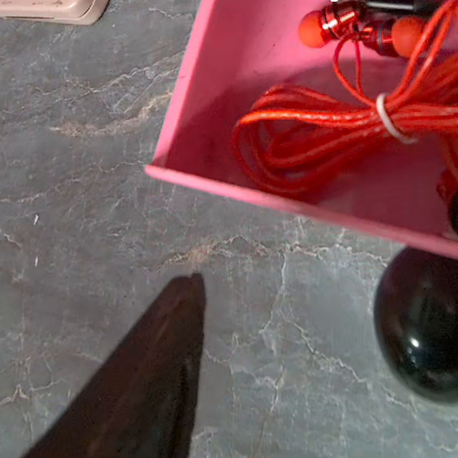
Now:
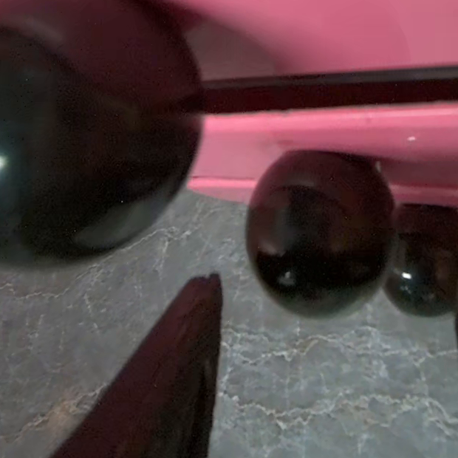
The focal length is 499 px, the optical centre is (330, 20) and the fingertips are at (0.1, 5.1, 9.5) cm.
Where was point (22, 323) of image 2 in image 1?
[156, 190]
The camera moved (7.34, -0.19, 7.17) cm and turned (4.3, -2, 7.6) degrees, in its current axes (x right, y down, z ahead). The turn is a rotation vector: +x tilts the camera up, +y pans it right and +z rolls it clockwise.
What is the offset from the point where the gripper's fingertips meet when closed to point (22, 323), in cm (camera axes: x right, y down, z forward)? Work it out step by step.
Same point in image 1: (156, 190)
Lens distortion: small
Corrected for the turn = (156, 190) rotated by (-4.3, 2, -7.6) degrees = (197, 252)
Disparity in x = 197 − 22 = 175 px
Pixels from centre = 197 − 330 = -133 px
Depth = (focal length × move right − pixels from centre × move ahead) / disparity = (499 × 7.34 − (-133) × 7.17) / 175 = (3662.66 − (-953.61)) / 175 = 4616.27 / 175 = 26.4 cm
Right of the camera ≈ -16.4 cm
Down from the camera ≈ 15.1 cm
From the fingertips = (right, down, depth) − fingertips = (-16.4, 15.1, 26.4) − (0.1, 5.1, 9.5) = (-16.5, 10.0, 16.9) cm
Between the fingers? no
